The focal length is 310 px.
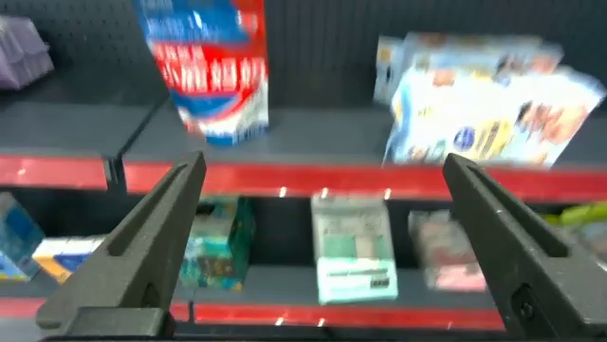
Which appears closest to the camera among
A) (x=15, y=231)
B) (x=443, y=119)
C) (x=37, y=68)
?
(x=443, y=119)

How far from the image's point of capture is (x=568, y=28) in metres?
0.575

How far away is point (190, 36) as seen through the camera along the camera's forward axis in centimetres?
35.0

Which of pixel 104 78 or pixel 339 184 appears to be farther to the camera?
pixel 104 78

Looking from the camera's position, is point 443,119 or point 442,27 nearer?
point 443,119

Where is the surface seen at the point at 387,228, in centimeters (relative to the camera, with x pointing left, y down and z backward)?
(-18.7, 11.6, -69.4)

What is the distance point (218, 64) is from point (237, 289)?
48.5 centimetres

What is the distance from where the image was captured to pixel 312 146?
428 mm

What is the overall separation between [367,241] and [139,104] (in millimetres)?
514

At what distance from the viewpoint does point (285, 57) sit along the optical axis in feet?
1.975

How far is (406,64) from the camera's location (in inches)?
17.88

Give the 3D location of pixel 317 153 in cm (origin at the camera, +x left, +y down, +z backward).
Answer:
(-1.8, -3.0, -41.6)

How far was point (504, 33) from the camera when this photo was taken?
0.582m

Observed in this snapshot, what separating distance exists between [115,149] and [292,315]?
0.467 metres

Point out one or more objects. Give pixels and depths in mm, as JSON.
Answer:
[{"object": "pouch", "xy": [209, 66], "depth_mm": 371}, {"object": "wipe packs", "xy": [484, 100], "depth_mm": 348}]

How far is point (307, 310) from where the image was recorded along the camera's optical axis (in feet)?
2.138

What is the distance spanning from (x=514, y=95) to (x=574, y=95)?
6.7cm

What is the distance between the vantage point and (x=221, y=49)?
14.14 inches
